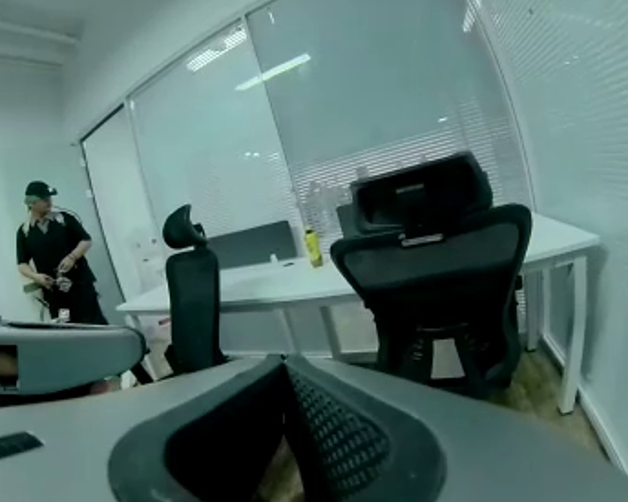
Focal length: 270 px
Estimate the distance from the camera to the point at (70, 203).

about 7.5ft

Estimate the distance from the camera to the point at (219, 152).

about 5.8ft

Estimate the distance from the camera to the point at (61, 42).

about 6.4ft

